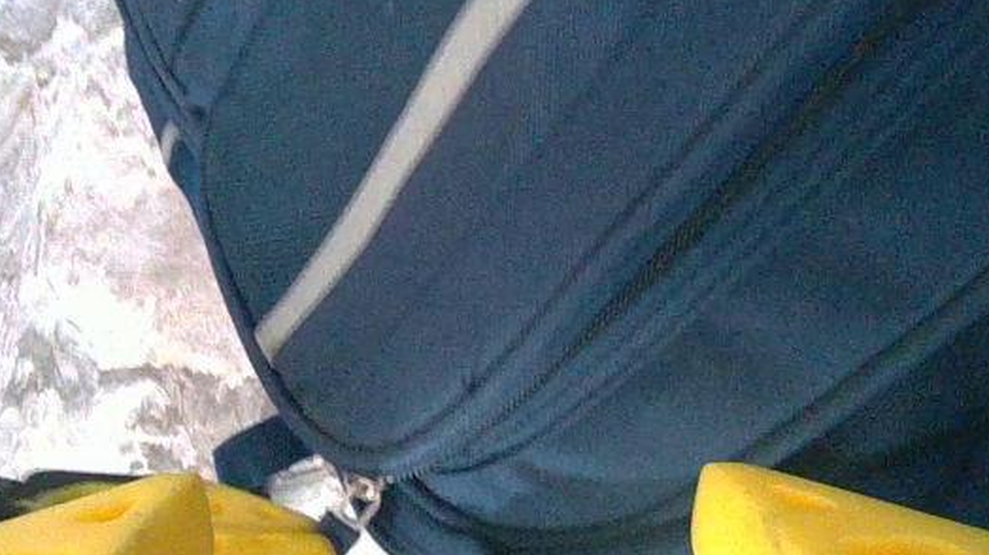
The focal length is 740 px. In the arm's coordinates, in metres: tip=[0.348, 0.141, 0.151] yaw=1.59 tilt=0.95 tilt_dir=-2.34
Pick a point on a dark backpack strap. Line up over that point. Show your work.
Dark backpack strap: pixel (276, 450)
Going straight down, the gripper lands at: (698, 448)
Error right in the image ≈ -0.127 m
Error up in the image ≈ -0.011 m
Image right, in the arm's axes = (cos(yaw), sin(yaw)) = (cos(1.59), sin(1.59)) = (-0.019, 1.000)
Image up, in the arm's axes = (-sin(yaw), cos(yaw)) = (-1.000, -0.019)
Move = error right × image right + error up × image up = -0.127 × (-0.019, 1.000) + (-0.011) × (-1.000, -0.019) = (0.013, -0.127) m
Goal = tip + move = (0.348, 0.141) + (0.013, -0.127) = (0.361, 0.014) m
Distance to move = √(0.013² + (-0.127)²) = 0.128 m
Lined up already (within 0.02 m)? 0.128 ≥ 0.02, so no
